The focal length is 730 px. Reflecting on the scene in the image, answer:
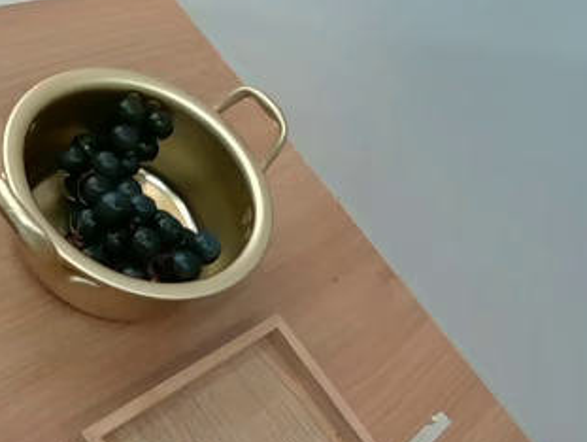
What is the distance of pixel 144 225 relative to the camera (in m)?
0.43

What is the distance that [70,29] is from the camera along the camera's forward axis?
57.4 cm

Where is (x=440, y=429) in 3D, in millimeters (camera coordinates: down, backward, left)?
(152, -528, -107)

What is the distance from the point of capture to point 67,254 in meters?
0.37

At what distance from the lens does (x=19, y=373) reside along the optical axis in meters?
0.40

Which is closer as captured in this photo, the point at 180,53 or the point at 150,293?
the point at 150,293

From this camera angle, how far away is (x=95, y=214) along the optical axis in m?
0.42

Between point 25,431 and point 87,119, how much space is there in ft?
0.65

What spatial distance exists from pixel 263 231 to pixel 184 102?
10.4 cm

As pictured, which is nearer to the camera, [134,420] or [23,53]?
[134,420]

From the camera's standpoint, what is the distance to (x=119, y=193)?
0.43 metres

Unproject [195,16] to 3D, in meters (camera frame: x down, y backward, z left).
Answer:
(-0.179, -0.653, 0.087)

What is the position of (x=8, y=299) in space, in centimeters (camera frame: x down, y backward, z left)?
(4.6, -41.8, 16.7)

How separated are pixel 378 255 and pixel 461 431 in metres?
0.15

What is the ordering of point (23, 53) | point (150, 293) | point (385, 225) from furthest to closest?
1. point (385, 225)
2. point (23, 53)
3. point (150, 293)

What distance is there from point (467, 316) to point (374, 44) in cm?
21.6

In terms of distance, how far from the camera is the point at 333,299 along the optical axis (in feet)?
1.80

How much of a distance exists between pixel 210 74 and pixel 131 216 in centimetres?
23.3

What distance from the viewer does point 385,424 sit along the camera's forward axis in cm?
50.6

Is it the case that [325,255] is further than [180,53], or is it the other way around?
[180,53]

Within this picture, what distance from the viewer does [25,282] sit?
429 millimetres

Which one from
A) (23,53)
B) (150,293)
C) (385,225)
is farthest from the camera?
(385,225)

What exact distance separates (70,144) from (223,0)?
22.6 centimetres
